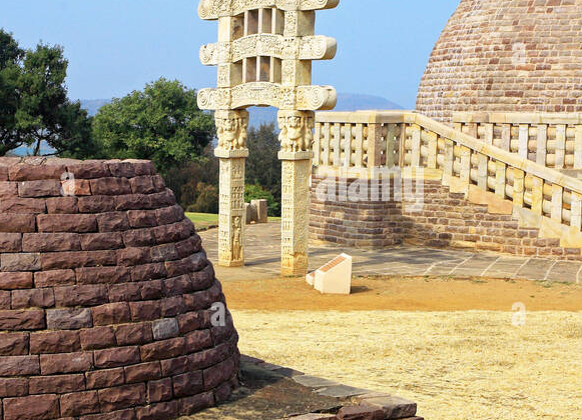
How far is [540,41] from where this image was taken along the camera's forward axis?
68.3 ft

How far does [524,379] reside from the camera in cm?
1048

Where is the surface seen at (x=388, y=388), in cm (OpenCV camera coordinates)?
(88, 162, 1001)

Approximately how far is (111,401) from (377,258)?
13287 millimetres

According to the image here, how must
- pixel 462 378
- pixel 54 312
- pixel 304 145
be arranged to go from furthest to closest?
pixel 304 145 → pixel 462 378 → pixel 54 312

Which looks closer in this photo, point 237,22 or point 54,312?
point 54,312

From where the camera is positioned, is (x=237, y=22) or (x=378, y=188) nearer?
(x=237, y=22)

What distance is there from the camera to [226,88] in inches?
650

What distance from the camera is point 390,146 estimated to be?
65.7 ft

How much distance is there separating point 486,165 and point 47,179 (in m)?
14.0

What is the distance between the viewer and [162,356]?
5.66m

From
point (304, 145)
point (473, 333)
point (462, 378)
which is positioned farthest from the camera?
point (304, 145)

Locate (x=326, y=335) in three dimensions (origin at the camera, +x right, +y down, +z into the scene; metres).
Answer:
(0.39, 1.41, 12.42)

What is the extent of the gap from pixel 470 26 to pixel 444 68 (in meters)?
1.01

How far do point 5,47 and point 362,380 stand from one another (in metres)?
35.5

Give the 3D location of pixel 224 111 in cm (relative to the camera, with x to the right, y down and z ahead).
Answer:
(-97, -146, 1669)

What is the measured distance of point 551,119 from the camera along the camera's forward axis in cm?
1937

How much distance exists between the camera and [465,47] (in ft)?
72.9

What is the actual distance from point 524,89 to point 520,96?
5.9 inches

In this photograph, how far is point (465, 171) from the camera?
753 inches

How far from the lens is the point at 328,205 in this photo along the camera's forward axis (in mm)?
20868

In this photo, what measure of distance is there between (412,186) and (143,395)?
47.7 ft

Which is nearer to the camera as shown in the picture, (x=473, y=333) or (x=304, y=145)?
(x=473, y=333)
